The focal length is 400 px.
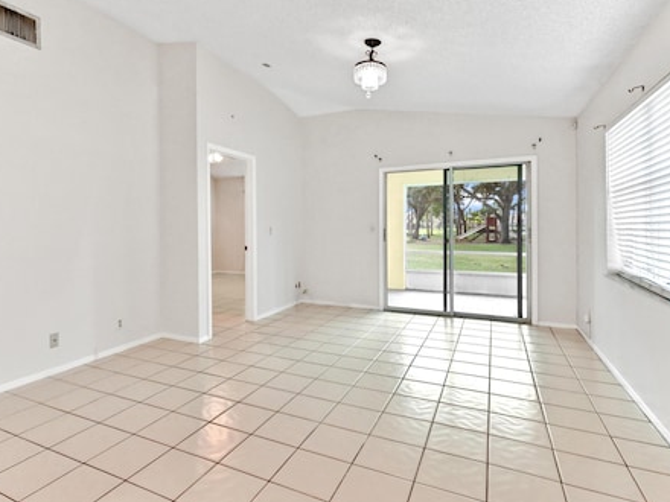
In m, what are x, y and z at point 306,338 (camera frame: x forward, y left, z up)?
(4.42, 0.34, -0.96)

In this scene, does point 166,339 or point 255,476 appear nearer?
point 255,476

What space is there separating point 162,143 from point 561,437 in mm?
4189

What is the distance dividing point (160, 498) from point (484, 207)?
4852 millimetres

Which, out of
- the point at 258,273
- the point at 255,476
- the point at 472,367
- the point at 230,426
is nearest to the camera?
the point at 255,476

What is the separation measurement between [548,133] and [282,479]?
4.84 meters

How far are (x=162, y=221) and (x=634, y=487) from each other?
4.13m

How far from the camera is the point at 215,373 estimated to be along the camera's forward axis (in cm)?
329

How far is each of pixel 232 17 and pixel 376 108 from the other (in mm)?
2771

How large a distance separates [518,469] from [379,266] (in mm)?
3866

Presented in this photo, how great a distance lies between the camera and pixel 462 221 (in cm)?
551

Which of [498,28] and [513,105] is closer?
[498,28]

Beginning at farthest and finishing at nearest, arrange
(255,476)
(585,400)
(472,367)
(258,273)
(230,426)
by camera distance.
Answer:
(258,273) > (472,367) > (585,400) > (230,426) > (255,476)

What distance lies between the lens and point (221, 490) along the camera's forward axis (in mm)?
1849

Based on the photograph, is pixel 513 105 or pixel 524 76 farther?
pixel 513 105

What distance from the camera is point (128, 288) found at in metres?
3.81

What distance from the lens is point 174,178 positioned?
4.07m

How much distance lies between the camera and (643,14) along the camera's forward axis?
2567 mm

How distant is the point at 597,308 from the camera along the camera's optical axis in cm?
417

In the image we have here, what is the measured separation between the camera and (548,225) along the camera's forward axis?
511 centimetres

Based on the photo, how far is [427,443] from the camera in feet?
7.77

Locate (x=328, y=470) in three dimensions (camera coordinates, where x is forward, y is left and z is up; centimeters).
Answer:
(205, 5, -110)

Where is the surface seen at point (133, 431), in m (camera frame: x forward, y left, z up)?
(2.32, 1.22, -1.08)
